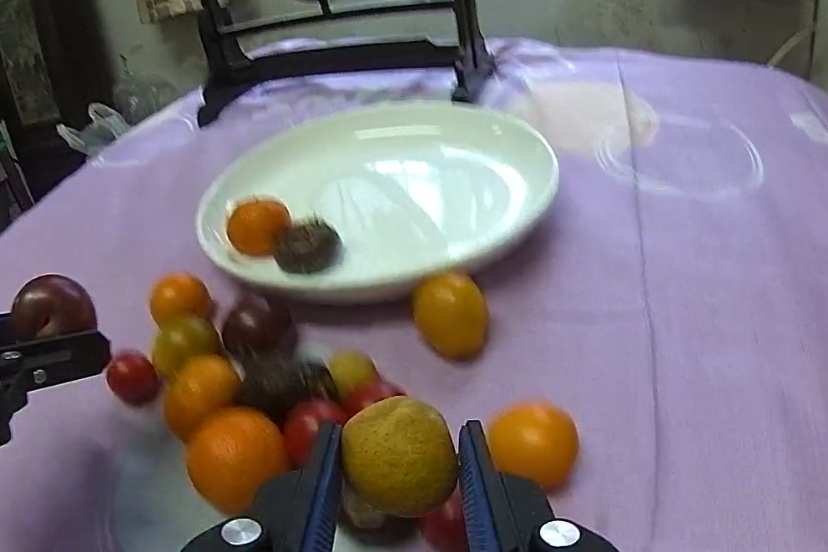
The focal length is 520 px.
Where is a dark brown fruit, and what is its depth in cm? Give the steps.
Pixel: (308, 247)
Opposite edges: (275, 246), (340, 246)
Size in the image = 340 - 275 = 65 px
Real size ≈ 4.1 cm
Depth = focal length · real size / size in the image = 520 · 4.1 / 65 = 32.8 cm
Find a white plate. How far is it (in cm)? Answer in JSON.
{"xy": [420, 187], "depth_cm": 38.1}
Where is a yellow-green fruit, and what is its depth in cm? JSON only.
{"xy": [401, 466], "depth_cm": 10.2}
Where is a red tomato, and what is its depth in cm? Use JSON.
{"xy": [132, 376], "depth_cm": 25.8}
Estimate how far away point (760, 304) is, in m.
0.245
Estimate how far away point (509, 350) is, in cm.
26.0
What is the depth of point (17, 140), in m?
1.507
